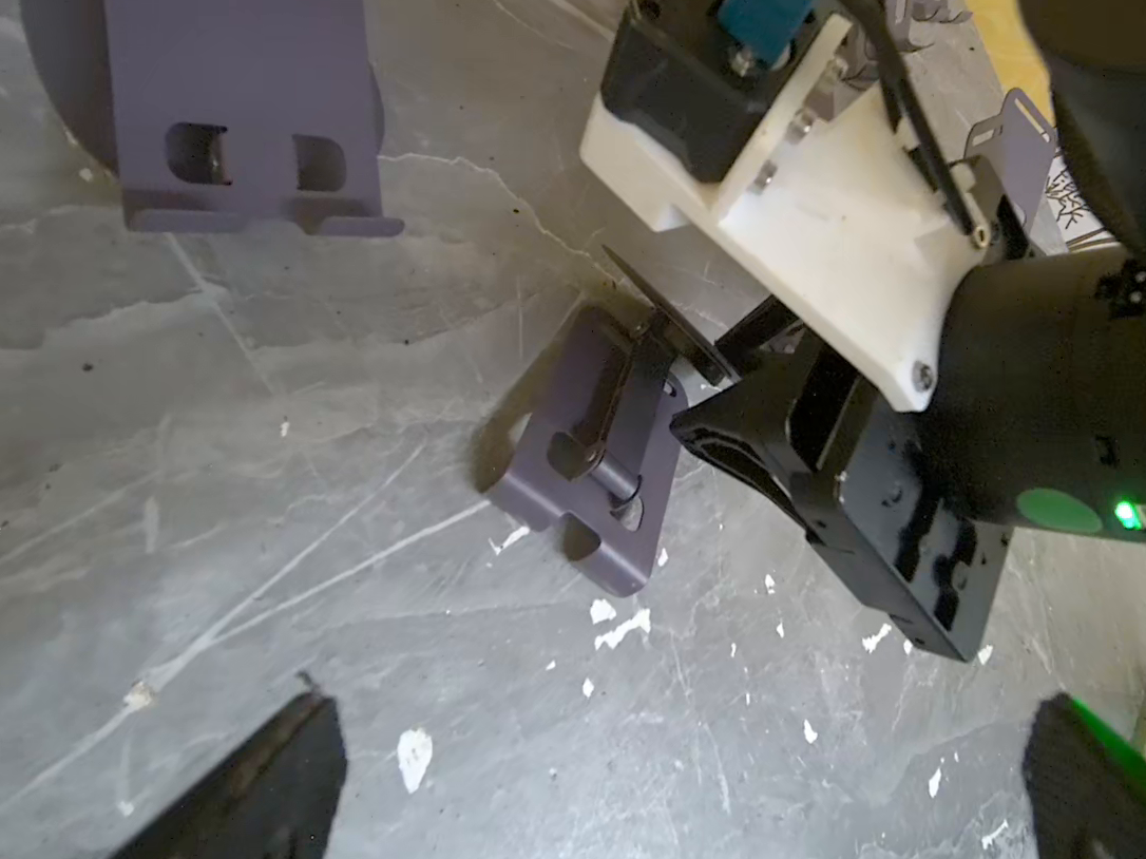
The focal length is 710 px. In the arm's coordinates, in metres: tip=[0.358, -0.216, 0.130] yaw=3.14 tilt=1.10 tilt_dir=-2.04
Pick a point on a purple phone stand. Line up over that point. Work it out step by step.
Purple phone stand: at (249, 122)
Going straight down, the gripper lands at: (361, 721)
Offset right in the image ≈ -0.060 m
Offset up in the image ≈ 0.127 m
Image right, in the arm's axes = (cos(yaw), sin(yaw)) = (cos(3.14), sin(3.14)) = (-1.000, 0.002)
Image up, in the arm's axes = (-sin(yaw), cos(yaw)) = (-0.002, -1.000)
Move = offset right × image right + offset up × image up = -0.060 × (-1.000, 0.002) + 0.127 × (-0.002, -1.000) = (0.060, -0.127) m
Target = tip + move = (0.358, -0.216) + (0.060, -0.127) = (0.418, -0.343) m
Distance to move = √(0.060² + (-0.127)²) = 0.140 m
Lined up before the move (within 0.02 m)? 0.140 ≥ 0.02, so no
